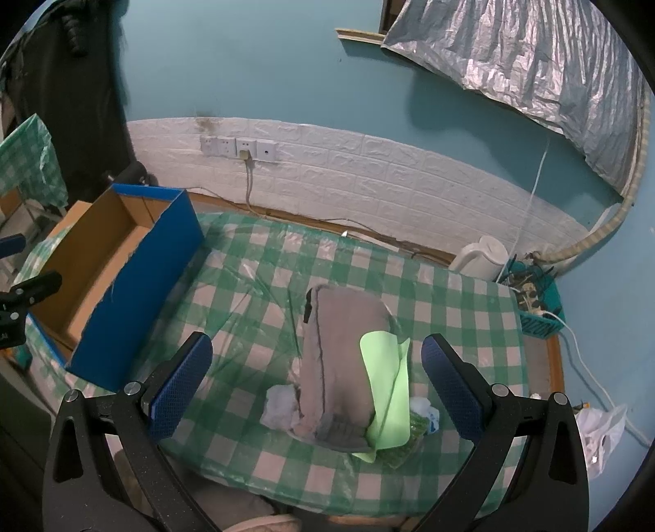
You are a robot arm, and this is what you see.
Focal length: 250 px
Of the spot at (380, 90) and the folded grey cloth near (340, 368), the one nearer the lens is the folded grey cloth near (340, 368).
Of the counter near (253, 286) and the light green sheet near (386, 393), the one nearer the lens is the light green sheet.
Of the spot at (360, 185) and the spot at (384, 243), the one nearer the lens is the spot at (360, 185).
Given the spot at (182, 318) and the spot at (220, 247), the farther one from the lens is the spot at (220, 247).
The depth of the spot at (468, 339) is 358 millimeters.
Between the spot at (380, 90) and the counter near (253, 286), the distance is 623 millimeters.
